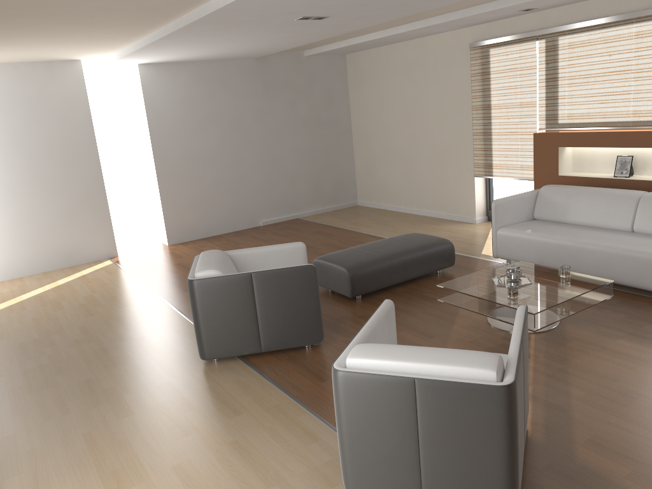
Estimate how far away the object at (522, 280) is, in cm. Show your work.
Edges: (493, 281), (531, 281)
Physical size ≈ 29.3 cm
Apparent size = 531 - 493 = 38 px
Focal length ≈ 560 px
Depth = focal length * physical size / apparent size = 560 * 29.3 / 38 = 431.8 cm
